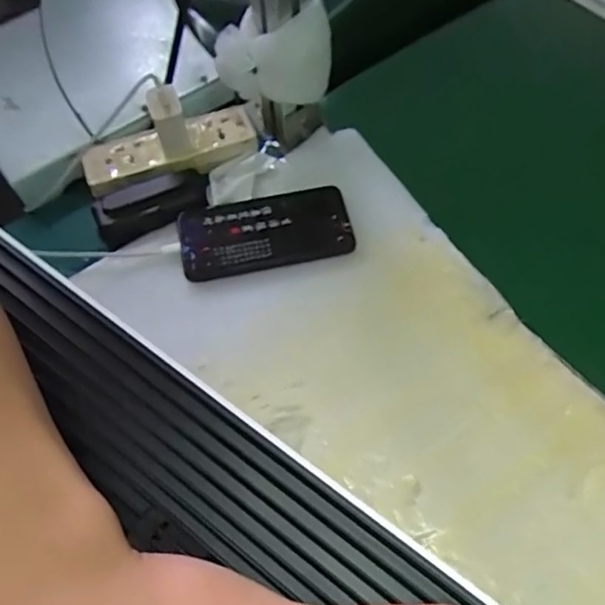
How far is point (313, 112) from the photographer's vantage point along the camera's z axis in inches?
22.68

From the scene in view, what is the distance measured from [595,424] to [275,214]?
1.052 ft

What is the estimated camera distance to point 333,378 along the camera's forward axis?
0.474m

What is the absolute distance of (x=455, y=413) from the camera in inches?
17.66

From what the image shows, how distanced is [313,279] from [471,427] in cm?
18.4

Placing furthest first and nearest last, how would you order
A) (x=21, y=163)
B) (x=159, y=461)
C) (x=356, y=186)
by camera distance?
(x=21, y=163)
(x=356, y=186)
(x=159, y=461)

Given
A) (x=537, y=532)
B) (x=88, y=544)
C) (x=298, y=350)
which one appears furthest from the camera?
(x=298, y=350)

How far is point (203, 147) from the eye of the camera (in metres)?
0.584

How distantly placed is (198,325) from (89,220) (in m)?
0.167

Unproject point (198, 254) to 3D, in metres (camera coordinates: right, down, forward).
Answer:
(-0.094, -0.043, 0.522)

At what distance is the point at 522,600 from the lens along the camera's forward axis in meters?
0.386

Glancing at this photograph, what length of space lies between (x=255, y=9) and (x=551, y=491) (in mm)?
432

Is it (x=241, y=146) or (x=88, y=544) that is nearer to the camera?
(x=88, y=544)

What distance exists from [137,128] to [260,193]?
15.2cm

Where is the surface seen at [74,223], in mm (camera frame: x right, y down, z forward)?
(-228, -79, 577)

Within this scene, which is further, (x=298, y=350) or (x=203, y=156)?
(x=203, y=156)

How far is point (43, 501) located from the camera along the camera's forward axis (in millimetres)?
185

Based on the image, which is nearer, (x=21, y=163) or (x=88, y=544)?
(x=88, y=544)

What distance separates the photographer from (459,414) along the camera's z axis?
448 mm

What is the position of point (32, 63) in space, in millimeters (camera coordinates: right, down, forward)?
(-322, -285, 688)

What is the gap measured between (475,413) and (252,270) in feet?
0.739

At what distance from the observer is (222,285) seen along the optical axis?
521mm

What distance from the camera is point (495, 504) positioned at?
41.7 centimetres
